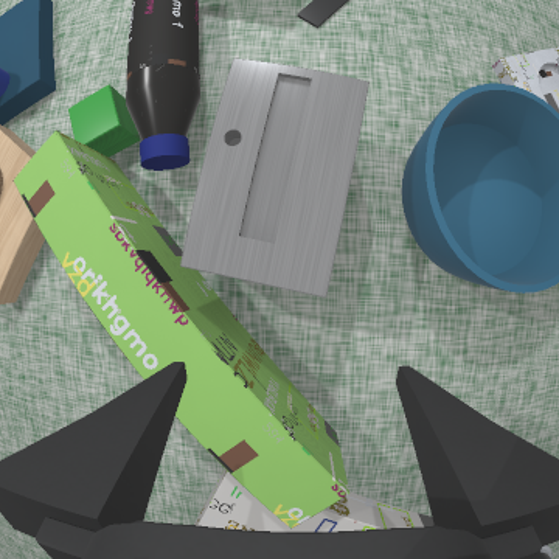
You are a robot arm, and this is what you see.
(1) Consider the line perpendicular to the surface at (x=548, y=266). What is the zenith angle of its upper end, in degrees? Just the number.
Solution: 88
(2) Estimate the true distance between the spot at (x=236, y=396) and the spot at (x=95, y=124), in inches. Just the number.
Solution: 7.1
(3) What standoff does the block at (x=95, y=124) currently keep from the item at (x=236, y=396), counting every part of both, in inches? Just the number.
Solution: 0.2
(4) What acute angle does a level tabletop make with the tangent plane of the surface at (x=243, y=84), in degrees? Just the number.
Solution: 0
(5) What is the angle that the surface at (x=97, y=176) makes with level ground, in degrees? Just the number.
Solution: 90
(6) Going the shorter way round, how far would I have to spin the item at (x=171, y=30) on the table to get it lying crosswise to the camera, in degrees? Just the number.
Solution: 83
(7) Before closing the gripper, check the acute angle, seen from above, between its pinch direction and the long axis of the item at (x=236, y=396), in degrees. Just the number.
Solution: 49
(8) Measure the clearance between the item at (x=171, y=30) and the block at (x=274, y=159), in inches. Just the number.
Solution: 1.0
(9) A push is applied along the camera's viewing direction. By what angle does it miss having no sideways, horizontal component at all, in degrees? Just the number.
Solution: 4
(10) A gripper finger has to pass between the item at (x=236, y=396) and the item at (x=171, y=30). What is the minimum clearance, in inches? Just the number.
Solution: 0.7
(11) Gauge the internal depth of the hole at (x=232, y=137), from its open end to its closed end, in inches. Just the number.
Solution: 0.4
